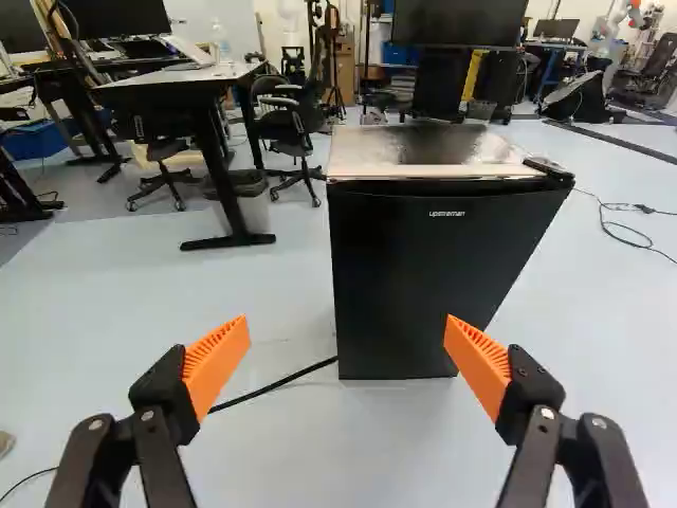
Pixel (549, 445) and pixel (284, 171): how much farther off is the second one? 2.128 m.
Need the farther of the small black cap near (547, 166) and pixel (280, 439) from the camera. Pixel (280, 439).
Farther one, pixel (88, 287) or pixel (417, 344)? Pixel (88, 287).
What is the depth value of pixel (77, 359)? 0.942 m.
